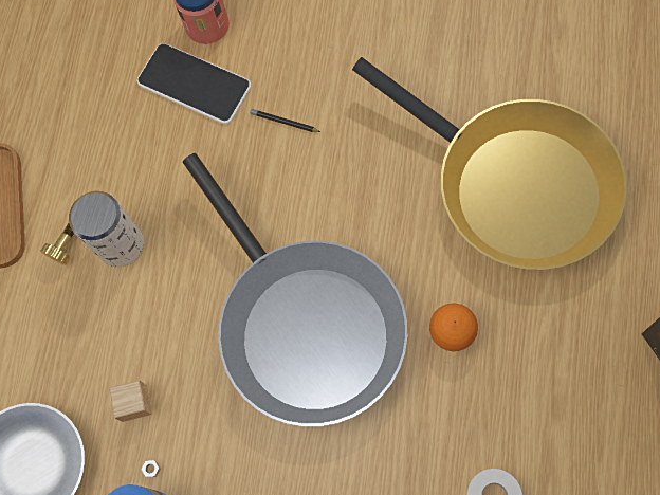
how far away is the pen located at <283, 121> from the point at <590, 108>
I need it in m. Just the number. 0.43
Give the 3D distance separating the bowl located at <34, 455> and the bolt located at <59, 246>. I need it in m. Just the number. 0.27
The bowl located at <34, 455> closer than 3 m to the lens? Yes
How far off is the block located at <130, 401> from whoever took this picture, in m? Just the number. 1.17
